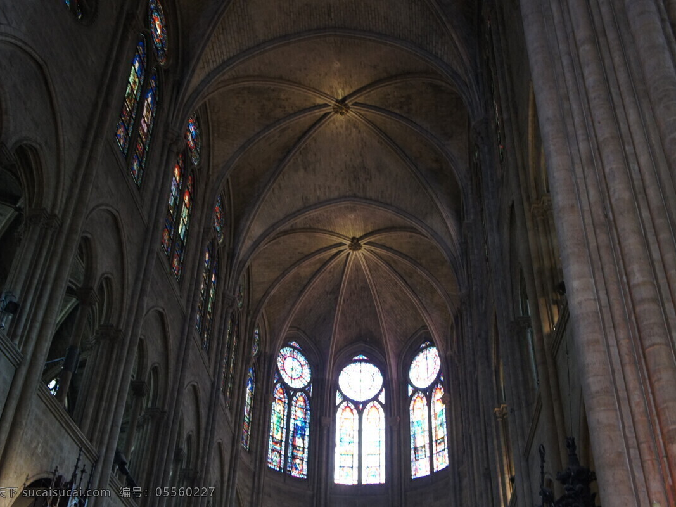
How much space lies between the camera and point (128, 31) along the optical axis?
16.5 m

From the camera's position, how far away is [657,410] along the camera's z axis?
6.65 metres

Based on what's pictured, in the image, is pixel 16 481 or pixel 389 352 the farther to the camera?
pixel 389 352

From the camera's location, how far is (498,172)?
57.8 feet

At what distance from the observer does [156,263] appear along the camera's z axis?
18.2 m

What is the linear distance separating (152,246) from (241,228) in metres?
8.32

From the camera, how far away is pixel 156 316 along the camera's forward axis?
60.7ft

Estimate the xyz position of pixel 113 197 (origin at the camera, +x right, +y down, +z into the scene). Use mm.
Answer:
(-4237, -1056, 15711)

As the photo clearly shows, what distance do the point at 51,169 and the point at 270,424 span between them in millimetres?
18110

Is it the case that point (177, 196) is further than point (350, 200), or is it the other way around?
point (350, 200)

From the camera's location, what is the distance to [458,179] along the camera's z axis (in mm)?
23273

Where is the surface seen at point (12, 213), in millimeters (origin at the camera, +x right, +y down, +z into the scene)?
(-6798, -840, 17425)

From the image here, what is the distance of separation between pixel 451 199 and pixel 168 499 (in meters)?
12.0

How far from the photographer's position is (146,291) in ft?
55.6

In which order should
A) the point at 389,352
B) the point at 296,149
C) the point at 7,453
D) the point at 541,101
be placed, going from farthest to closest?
1. the point at 389,352
2. the point at 296,149
3. the point at 7,453
4. the point at 541,101

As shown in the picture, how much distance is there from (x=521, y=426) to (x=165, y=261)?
8.88 metres

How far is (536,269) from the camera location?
1254 centimetres

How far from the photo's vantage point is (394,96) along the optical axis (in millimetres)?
23739

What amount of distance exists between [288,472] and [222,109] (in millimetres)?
12987

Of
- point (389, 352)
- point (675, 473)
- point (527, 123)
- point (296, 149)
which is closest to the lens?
point (675, 473)

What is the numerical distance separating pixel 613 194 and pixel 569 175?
0.73 m

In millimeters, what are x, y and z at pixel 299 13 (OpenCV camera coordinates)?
(-982, -6195, 21508)

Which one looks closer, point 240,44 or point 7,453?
point 7,453
